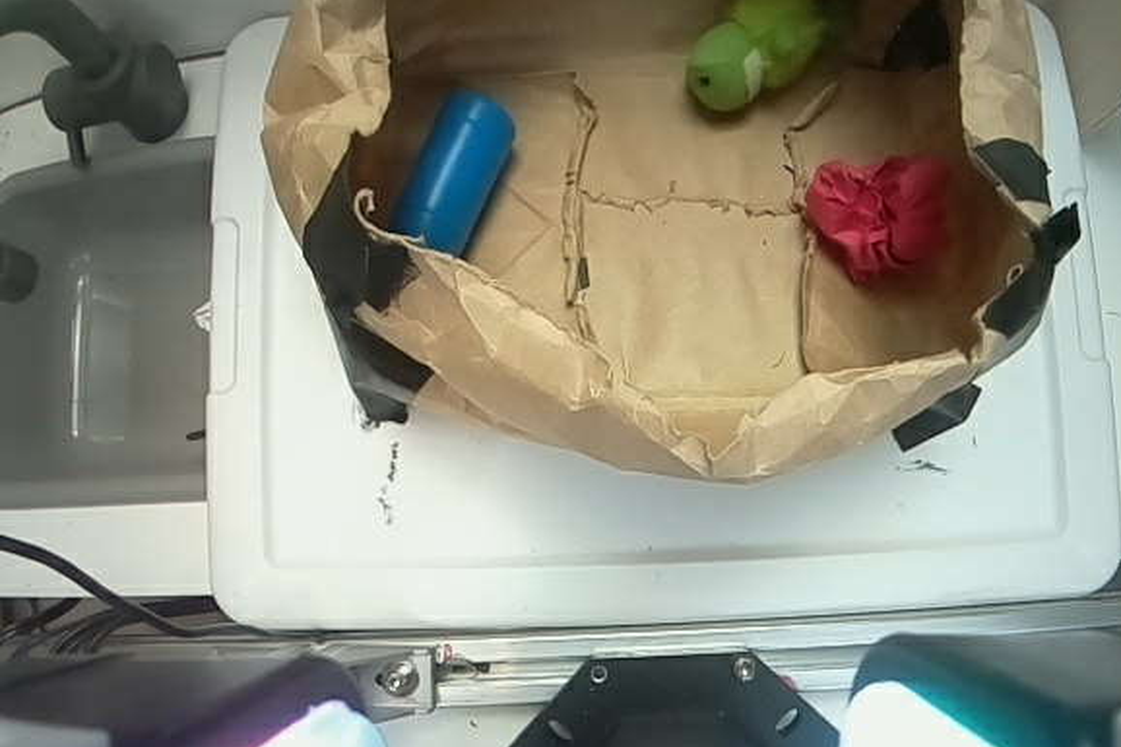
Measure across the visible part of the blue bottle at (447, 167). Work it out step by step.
True size ≈ 3.2 cm
Edge pixels: (421, 155), (493, 189)
Apparent size = sqrt((493 - 421)^2 + (189 - 155)^2) = 80 px
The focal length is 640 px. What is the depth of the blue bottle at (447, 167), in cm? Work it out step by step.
Depth = focal length * true size / apparent size = 640 * 3.2 / 80 = 25.6 cm
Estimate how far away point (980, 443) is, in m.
0.281
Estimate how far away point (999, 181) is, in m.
0.165
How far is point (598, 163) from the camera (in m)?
0.293
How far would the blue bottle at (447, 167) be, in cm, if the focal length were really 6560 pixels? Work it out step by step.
Depth = focal length * true size / apparent size = 6560 * 3.2 / 80 = 262.4 cm
